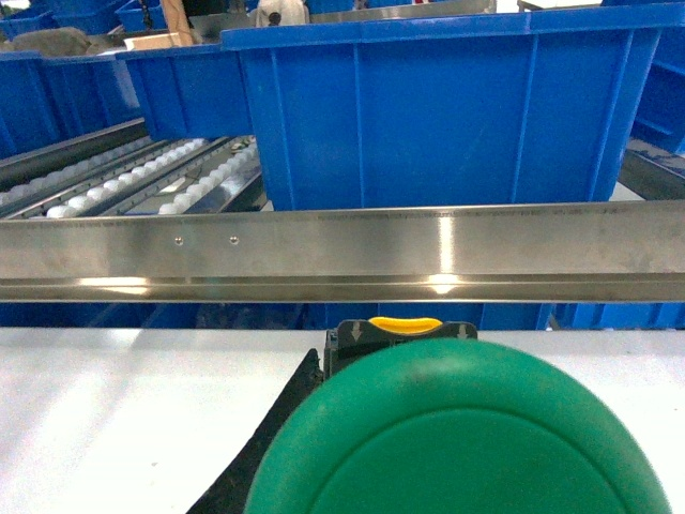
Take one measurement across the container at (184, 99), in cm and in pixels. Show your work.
Actual span ≈ 16.6 cm
Endpoints: (180, 48), (188, 136)
Apparent span = √((188 - 180)² + (136 - 48)²) = 88 px
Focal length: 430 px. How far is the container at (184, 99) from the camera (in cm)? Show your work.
Depth = focal length × actual span / apparent span = 430 × 16.6 / 88 = 81.1 cm
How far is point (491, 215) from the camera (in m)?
0.366
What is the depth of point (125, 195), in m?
0.642
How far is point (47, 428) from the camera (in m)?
0.439
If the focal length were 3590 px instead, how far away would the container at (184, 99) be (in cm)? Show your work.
Depth = focal length × actual span / apparent span = 3590 × 16.6 / 88 = 677.2 cm
